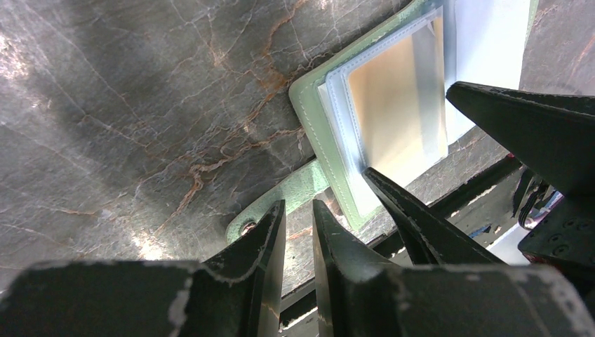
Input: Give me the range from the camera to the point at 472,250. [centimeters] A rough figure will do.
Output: Its depth is about 10 cm.
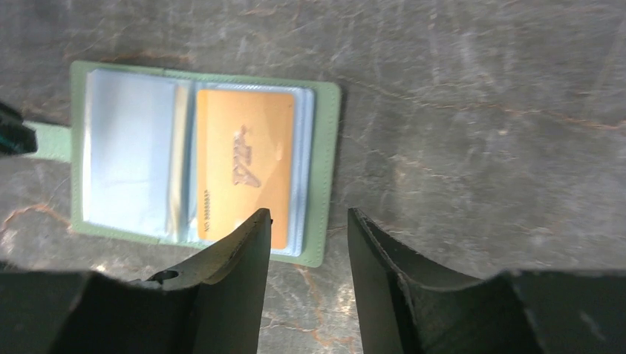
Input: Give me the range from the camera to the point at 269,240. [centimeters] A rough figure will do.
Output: Its depth is about 13 cm.
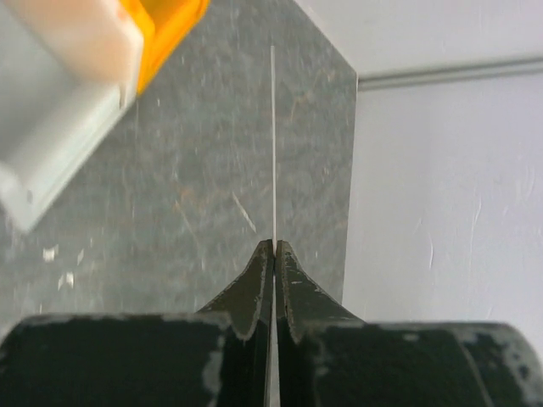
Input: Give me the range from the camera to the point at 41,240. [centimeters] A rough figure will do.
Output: Its depth is about 25 cm.
